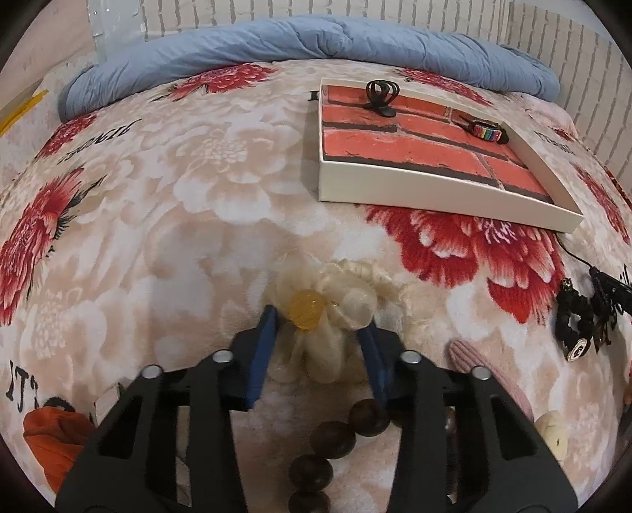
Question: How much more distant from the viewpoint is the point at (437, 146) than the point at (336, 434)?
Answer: 16.0 cm

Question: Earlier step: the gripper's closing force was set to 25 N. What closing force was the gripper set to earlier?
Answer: The gripper's closing force was set to 25 N.

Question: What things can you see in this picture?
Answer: There is a shallow tray with small dark items in it, a string of dark round beads, a pale bunched item, an orange cloth-like item, some black items and a blue rolled cloth on a floral fabric.

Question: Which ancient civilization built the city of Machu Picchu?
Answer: The Inca

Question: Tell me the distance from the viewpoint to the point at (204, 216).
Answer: 16.3 cm

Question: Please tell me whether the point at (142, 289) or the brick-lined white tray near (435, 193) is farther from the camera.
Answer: the brick-lined white tray near (435, 193)

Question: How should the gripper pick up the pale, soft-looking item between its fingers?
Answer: Close the fingers slowly and grip it gently so it isn't crushed or pulled out of shape.

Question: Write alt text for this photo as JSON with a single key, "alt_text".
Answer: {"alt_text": "A two-fingered black gripper reaches over a floral fabric scattered with small items, with a shallow tray nearby."}

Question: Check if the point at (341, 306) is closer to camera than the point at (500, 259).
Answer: yes

